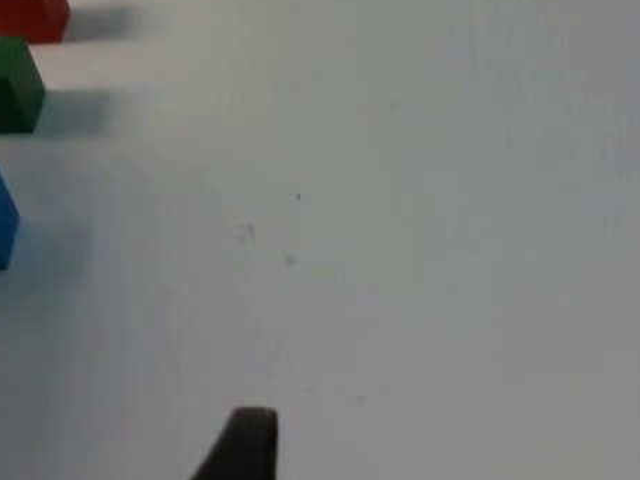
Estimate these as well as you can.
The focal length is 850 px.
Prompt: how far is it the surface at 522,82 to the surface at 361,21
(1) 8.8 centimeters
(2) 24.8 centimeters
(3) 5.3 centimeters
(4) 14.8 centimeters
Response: 4

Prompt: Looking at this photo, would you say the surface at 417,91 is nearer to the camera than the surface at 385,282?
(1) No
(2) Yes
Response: 1

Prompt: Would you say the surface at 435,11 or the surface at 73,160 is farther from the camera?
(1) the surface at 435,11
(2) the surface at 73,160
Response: 1

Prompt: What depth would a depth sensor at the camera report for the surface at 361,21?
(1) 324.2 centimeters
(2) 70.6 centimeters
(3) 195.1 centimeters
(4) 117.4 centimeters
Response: 2

